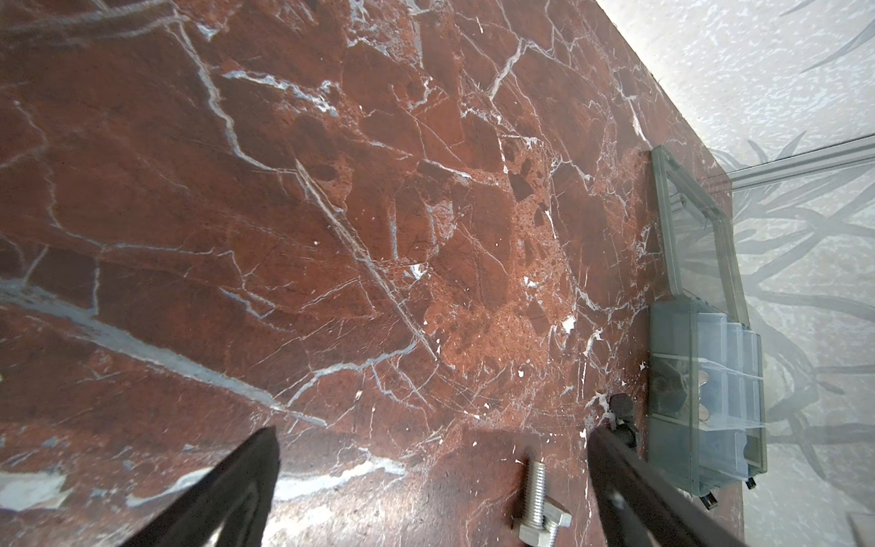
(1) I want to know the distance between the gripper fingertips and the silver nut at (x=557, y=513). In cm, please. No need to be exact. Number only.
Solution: 21
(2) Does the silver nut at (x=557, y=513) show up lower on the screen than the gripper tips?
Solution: yes
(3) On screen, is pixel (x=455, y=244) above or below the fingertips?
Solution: above
